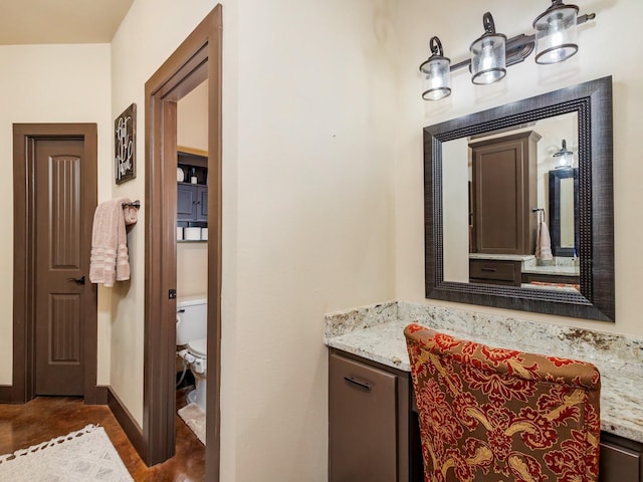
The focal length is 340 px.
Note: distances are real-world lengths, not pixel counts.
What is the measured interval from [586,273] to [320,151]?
3.61ft

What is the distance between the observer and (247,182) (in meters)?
1.20

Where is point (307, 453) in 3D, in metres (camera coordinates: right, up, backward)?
(-0.06, -0.87, -1.40)

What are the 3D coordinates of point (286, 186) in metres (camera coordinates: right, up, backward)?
(-0.14, 0.21, -1.32)

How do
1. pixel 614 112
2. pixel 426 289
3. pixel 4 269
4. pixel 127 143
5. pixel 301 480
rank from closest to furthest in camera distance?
pixel 614 112 → pixel 301 480 → pixel 426 289 → pixel 127 143 → pixel 4 269

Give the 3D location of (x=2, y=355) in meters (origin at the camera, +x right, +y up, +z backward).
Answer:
(-2.44, -0.88, -2.59)

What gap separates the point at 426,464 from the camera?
3.34ft

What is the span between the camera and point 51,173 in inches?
106

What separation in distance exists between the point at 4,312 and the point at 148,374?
1663 millimetres

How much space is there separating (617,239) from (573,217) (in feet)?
0.48

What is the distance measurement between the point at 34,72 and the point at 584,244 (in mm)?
3681

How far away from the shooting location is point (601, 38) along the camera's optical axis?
3.90ft

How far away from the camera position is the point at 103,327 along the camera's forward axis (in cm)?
259

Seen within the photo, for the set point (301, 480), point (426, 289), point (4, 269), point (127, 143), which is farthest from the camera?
point (4, 269)

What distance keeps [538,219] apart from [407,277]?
2.17 feet

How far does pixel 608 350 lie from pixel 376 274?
913mm

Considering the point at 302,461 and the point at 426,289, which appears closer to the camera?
the point at 302,461

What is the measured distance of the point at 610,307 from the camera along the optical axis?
1.17m

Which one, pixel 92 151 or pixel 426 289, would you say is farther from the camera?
pixel 92 151

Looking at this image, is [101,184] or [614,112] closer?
[614,112]

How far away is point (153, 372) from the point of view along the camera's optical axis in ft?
5.96

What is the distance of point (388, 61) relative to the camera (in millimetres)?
1754

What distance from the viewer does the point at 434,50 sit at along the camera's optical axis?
4.90 feet
